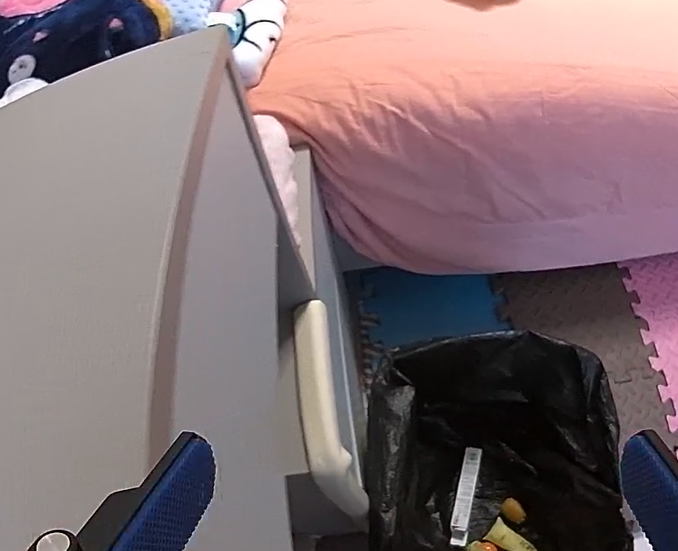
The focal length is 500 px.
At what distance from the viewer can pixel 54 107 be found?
28.6cm

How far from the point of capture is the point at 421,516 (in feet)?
2.286

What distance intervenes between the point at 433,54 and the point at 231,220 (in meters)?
0.596

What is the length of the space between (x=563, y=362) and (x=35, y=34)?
0.798 m

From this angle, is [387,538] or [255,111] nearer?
[387,538]

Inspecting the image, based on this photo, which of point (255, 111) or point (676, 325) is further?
point (676, 325)

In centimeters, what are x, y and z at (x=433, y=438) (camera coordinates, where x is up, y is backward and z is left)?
(-27.3, -79.9, -15.4)

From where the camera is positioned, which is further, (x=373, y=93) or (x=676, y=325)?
(x=676, y=325)

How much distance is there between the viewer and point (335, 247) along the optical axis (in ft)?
2.918

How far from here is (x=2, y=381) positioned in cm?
16.3

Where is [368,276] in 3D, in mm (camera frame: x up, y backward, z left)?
(-1, -1070, -62)

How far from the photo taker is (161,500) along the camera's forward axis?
0.286 feet

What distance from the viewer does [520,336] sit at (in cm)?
65.2

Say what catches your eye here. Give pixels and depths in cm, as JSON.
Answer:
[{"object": "black bag", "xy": [499, 378], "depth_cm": 70.4}, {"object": "white strip", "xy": [467, 496], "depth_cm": 73.9}, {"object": "pink sheet", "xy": [539, 100], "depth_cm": 68.2}, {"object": "yellow tube", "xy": [520, 544], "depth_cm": 66.5}, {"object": "grey nightstand", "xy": [34, 320], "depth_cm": 17.7}]

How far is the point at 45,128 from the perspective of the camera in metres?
0.271

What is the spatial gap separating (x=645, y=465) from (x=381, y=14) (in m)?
0.920

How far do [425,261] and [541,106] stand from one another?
1.130ft

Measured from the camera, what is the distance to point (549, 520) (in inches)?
25.65
